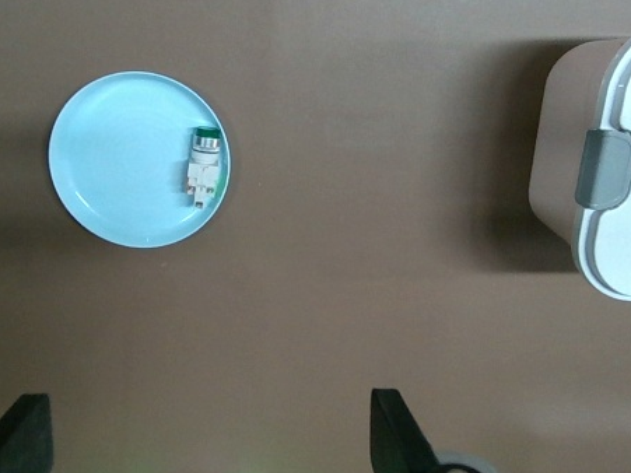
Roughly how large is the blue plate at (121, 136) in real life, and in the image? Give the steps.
True size ~ 18.6 cm
Edge pixels: (49, 159), (230, 159)
Size in pixels = 230 - 49 = 181 px
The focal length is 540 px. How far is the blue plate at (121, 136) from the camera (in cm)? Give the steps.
Depth = focal length * true size / size in pixels = 540 * 18.6 / 181 = 55.5 cm
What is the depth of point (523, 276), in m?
0.623
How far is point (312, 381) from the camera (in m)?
0.657
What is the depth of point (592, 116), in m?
0.436
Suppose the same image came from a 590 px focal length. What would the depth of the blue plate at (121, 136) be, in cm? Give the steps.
Depth = focal length * true size / size in pixels = 590 * 18.6 / 181 = 60.6 cm
